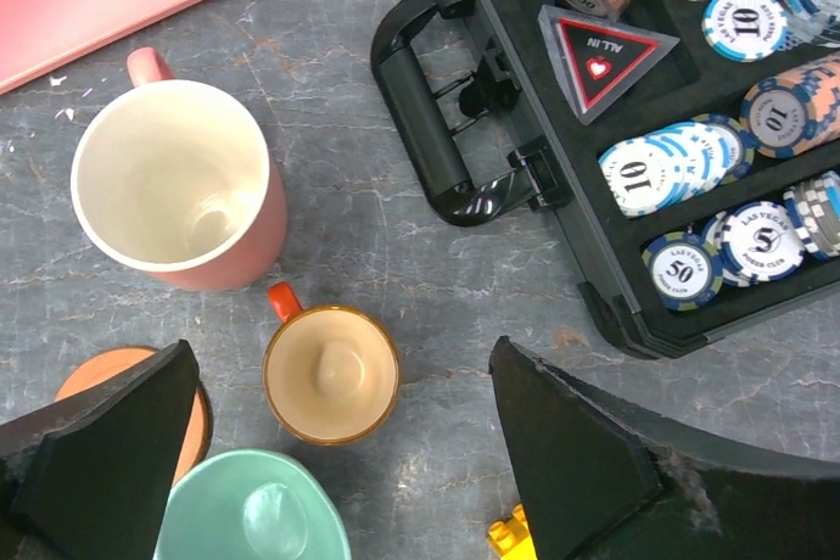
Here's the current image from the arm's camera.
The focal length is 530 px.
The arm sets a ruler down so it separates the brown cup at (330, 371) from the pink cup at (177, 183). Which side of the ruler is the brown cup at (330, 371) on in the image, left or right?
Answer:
right
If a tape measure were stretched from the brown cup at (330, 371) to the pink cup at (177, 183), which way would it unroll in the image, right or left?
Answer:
left
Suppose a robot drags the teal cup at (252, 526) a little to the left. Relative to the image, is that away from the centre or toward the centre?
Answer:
away from the centre
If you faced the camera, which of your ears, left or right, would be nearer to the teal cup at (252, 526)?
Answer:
right
